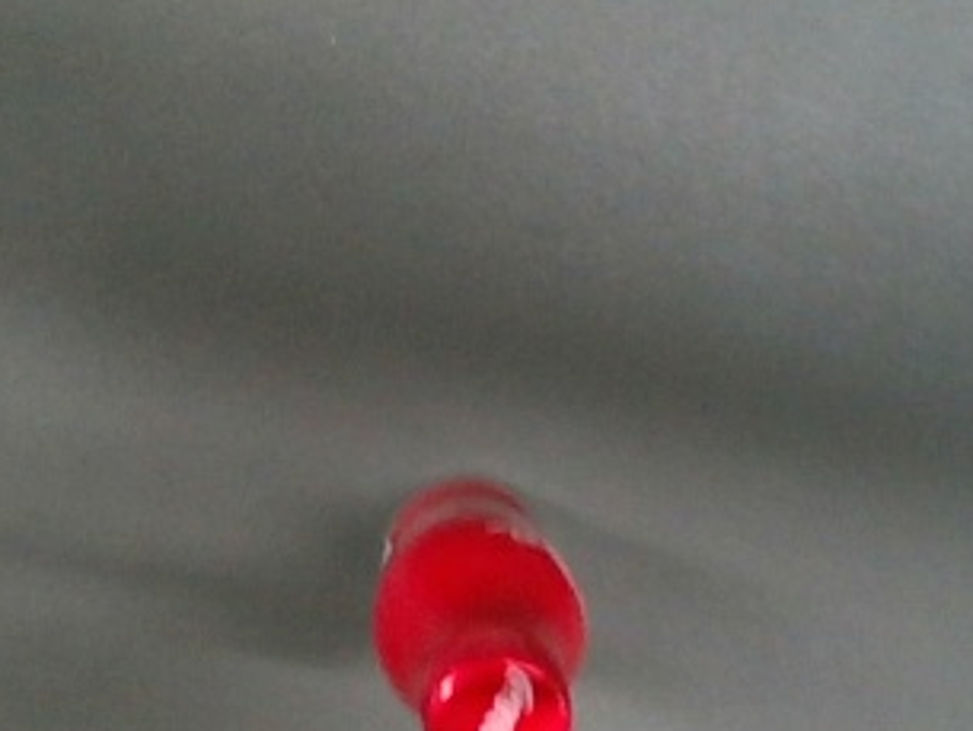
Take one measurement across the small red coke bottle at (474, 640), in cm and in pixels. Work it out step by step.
Real span ~ 4.6 cm
Opposite edges: (394, 688), (572, 582)
Apparent span = sqrt((572 - 394)**2 + (688 - 582)**2) = 207 px
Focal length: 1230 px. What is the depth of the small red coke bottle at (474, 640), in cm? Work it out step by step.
Depth = focal length * real span / apparent span = 1230 * 4.6 / 207 = 27.3 cm
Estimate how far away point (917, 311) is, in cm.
39.0
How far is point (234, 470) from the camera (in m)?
0.395
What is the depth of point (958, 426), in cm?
39.4
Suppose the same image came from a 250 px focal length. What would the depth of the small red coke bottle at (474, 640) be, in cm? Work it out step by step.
Depth = focal length * real span / apparent span = 250 * 4.6 / 207 = 5.6 cm
